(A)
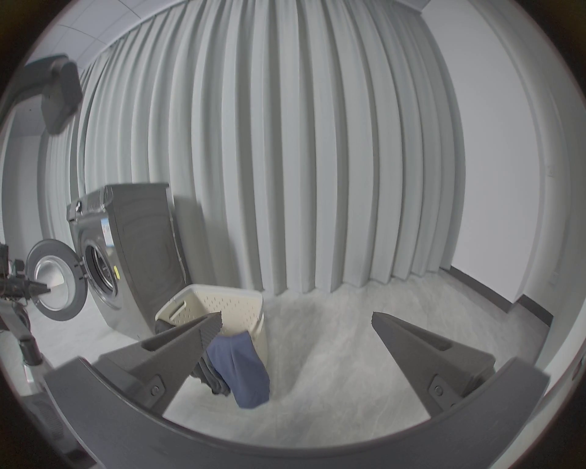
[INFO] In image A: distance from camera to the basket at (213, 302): 65.1 centimetres.
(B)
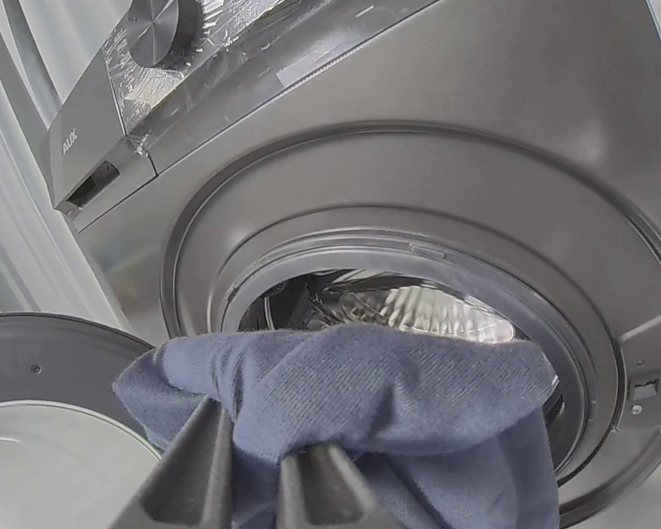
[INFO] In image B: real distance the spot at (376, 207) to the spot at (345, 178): 2.5 centimetres.
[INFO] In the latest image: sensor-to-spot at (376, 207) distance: 21.0 centimetres.
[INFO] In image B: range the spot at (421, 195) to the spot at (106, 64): 25.7 centimetres.
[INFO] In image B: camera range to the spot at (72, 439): 27.5 centimetres.
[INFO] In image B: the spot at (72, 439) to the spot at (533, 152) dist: 43.1 centimetres.
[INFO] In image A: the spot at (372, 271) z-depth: 117.7 centimetres.
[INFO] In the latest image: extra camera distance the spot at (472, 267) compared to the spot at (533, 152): 4.4 centimetres.
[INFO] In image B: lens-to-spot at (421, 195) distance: 19.4 centimetres.
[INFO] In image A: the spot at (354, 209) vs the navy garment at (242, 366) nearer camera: The navy garment at (242, 366).
